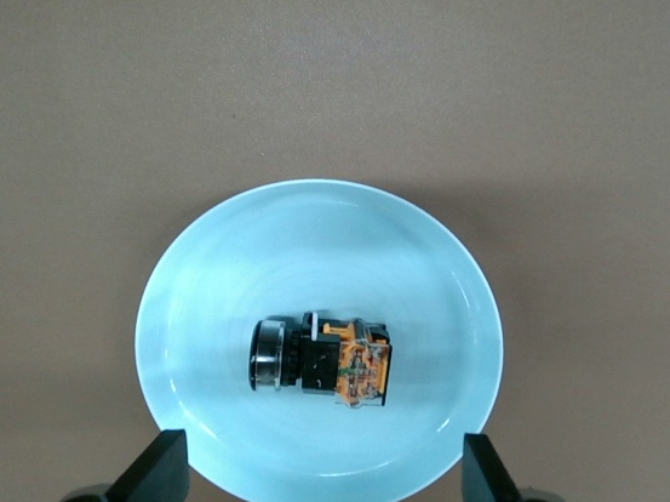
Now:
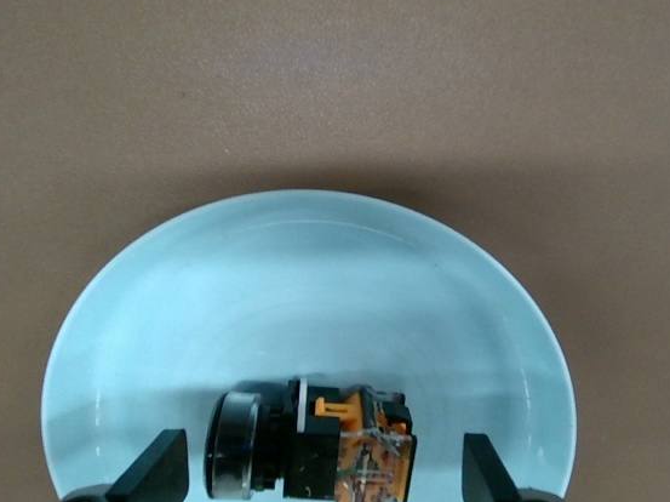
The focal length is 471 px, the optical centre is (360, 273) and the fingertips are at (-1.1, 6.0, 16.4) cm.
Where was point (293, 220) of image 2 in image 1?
[310, 200]
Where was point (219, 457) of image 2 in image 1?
[259, 361]
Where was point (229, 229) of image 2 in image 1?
[263, 207]
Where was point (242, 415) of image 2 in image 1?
[274, 335]
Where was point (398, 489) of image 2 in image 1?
[379, 383]
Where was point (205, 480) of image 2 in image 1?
[250, 378]
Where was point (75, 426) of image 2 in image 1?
[155, 345]
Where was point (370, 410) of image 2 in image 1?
[360, 331]
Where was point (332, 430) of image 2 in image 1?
[335, 340]
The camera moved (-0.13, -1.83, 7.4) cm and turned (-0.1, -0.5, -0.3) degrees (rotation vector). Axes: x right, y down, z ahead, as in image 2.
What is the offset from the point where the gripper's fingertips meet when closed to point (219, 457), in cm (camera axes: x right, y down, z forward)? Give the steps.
In image 1: (259, 361)
Lens distortion: small
Corrected for the turn = (259, 361) rotated by (0.1, 0.5, 0.3) degrees = (263, 359)
Shift in y = 359 - 457 = -98 px
Pixels from centre = 359 - 273 = 86 px
Depth = (focal length * move down - pixels from centre * move ahead) / shift = (471 * (-1.83) - 86 * 7.4) / (-98) = (-861.93 - 636.4) / (-98) = -1498.33 / (-98) = 15.3 cm
Right of the camera = (x - centre x) * depth / focal length = (219 - 360) * 15.3 / 471 = -4.6 cm
Down from the camera = (y - centre y) * depth / focal length = (457 - 273) * 15.3 / 471 = 6.0 cm
Offset = (right, down, depth) - fingertips = (-4.6, 6.0, 15.3) - (-1.1, 6.0, 16.4) = (-3.5, 0.0, -1.1) cm
Between the fingers? maybe
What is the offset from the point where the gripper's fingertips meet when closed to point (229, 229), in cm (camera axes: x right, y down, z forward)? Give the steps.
In image 1: (263, 207)
Lens distortion: small
Corrected for the turn = (263, 207) rotated by (0.1, 0.5, 0.3) degrees = (268, 206)
Shift in x = 268 - 229 = 39 px
Pixels from centre = 268 - 360 = -92 px
Depth = (focal length * move right - pixels from centre * move ahead) / shift = (471 * (-0.13) - (-92) * 7.4) / 39 = (-61.23 - (-680.8)) / 39 = 619.57 / 39 = 15.9 cm
Right of the camera = (x - centre x) * depth / focal length = (229 - 360) * 15.9 / 471 = -4.4 cm
Down from the camera = (y - centre y) * depth / focal length = (229 - 273) * 15.9 / 471 = -1.5 cm
Offset = (right, down, depth) - fingertips = (-4.4, -1.5, 15.9) - (-1.1, 6.0, 16.4) = (-3.3, -7.5, -0.5) cm
Between the fingers? no
